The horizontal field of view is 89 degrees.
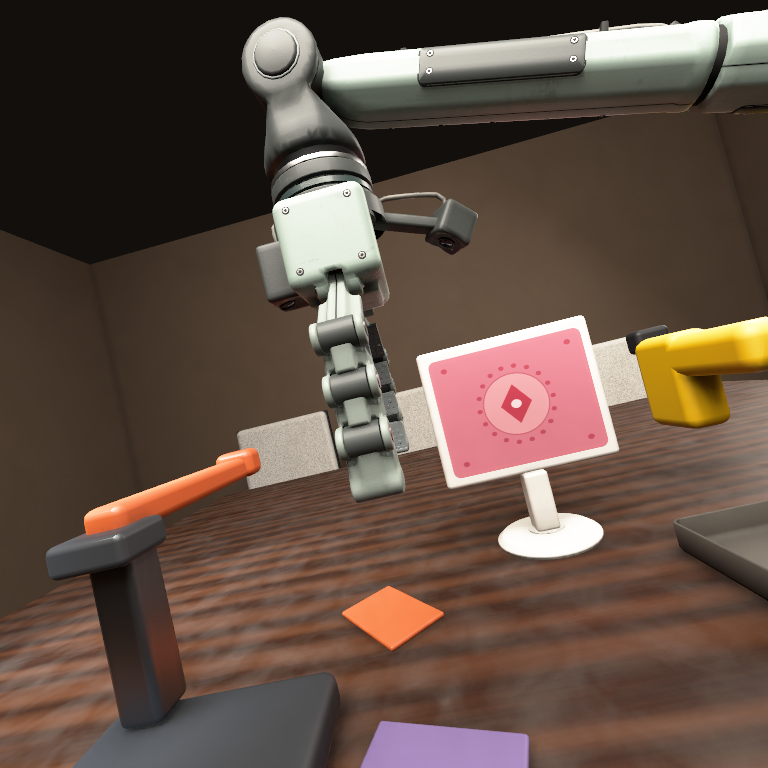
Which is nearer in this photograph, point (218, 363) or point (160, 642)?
point (160, 642)

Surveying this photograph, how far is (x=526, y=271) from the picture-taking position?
286.2 centimetres

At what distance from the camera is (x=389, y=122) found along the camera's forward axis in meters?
0.244

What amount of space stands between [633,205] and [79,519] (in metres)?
4.322

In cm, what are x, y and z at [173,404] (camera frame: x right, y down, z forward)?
(-164.0, 16.0, 305.7)

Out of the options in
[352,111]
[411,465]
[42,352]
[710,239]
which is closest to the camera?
[352,111]

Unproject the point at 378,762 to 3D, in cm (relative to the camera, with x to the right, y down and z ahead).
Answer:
(-0.3, 23.2, 24.0)

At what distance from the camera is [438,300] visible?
9.544 feet

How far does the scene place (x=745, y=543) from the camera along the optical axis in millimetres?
376

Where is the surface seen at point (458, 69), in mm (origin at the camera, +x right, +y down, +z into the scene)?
(41, -174, 217)

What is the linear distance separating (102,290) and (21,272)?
599 millimetres

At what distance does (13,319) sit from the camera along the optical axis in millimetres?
2403

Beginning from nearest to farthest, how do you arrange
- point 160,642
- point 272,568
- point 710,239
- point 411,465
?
1. point 160,642
2. point 272,568
3. point 411,465
4. point 710,239

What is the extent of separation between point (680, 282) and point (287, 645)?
338.2cm

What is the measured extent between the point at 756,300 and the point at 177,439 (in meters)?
4.332

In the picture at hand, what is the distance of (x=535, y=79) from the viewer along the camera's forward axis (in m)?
0.214

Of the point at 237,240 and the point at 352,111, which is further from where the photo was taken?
the point at 237,240

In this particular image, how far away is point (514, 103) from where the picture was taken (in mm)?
223

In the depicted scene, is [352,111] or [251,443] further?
[251,443]

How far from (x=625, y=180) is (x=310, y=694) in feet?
11.593

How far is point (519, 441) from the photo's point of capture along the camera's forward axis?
19.60 inches

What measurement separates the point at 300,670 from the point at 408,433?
1923 mm

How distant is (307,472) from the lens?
230.8cm
